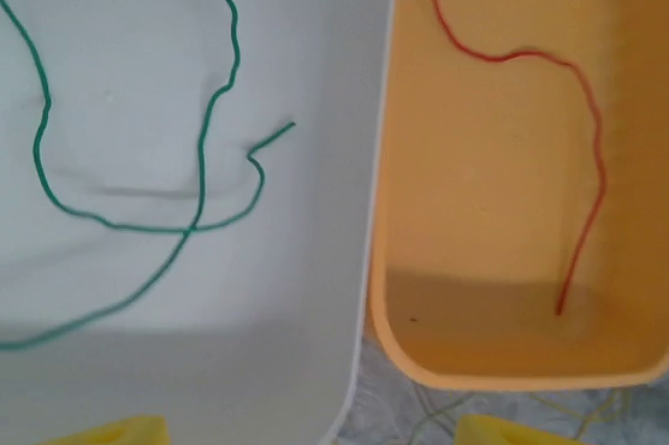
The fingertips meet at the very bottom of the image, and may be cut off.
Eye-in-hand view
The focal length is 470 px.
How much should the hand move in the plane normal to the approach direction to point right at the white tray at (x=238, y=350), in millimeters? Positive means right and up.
[-42, -94]
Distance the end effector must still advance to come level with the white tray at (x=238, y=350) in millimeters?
159
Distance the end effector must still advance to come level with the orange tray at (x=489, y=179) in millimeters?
266
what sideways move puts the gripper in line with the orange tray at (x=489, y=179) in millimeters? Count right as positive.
129
